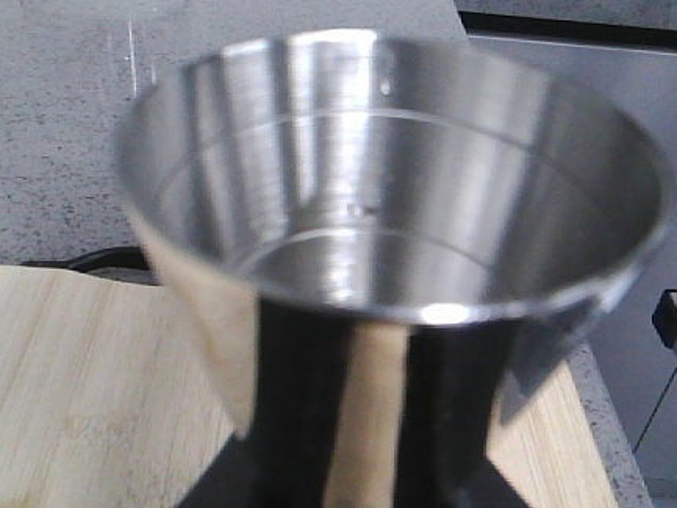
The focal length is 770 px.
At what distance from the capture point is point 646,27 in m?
0.729

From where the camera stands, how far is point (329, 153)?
110mm

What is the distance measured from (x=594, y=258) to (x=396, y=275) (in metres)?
0.036

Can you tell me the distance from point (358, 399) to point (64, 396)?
0.653 feet

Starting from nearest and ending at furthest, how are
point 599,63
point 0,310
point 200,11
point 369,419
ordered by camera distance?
point 369,419, point 0,310, point 200,11, point 599,63

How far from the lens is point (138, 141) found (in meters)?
0.083

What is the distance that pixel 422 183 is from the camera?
0.113 m

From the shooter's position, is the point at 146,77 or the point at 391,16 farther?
the point at 391,16

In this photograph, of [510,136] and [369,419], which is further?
[510,136]

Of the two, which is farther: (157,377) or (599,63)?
(599,63)

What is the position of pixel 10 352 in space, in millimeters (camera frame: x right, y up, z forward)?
(-105, -31, 251)

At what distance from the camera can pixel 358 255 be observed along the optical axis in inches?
4.76

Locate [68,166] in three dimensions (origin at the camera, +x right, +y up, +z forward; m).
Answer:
(-0.129, 0.042, 0.371)

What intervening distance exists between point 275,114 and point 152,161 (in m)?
0.024

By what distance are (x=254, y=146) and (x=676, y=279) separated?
0.932m

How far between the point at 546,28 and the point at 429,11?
0.202 metres

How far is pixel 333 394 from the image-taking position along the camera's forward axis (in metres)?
0.062

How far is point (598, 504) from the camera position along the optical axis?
0.225 m

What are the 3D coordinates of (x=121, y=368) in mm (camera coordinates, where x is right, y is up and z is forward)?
(-69, -36, 250)

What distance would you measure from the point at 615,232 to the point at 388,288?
0.135 ft

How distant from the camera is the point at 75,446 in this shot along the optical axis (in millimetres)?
225

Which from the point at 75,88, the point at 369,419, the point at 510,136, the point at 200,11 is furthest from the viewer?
the point at 200,11

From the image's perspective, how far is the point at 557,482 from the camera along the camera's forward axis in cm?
23.0
